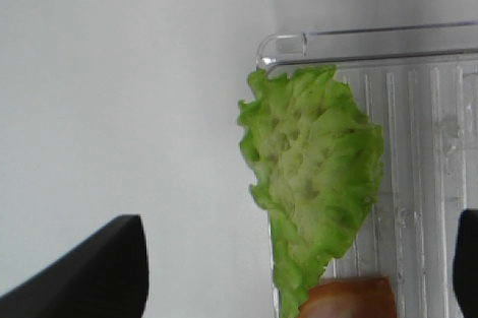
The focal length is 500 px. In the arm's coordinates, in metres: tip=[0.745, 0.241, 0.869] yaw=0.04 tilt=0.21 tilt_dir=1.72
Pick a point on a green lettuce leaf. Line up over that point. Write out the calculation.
Green lettuce leaf: at (311, 147)
Spot straight below the gripper: (300, 150)
Gap right in the image: about 0.005 m
Gap up in the image: about -0.001 m
Image right, in the arm's axes = (cos(yaw), sin(yaw)) = (cos(0.04), sin(0.04)) = (0.999, 0.040)
Image up, in the arm's axes = (-sin(yaw), cos(yaw)) = (-0.040, 0.999)
Move = gap right * image right + gap up * image up = 0.005 * (0.999, 0.040) + (-0.001) * (-0.040, 0.999) = (0.005, -0.001) m
New position = tip + move = (0.745, 0.241) + (0.005, -0.001) = (0.750, 0.240) m
Length of the move = sqrt(0.005^2 + (-0.001)^2) = 0.005 m
Lined up to begin with (within 0.02 m)? 0.005 < 0.02, so yes
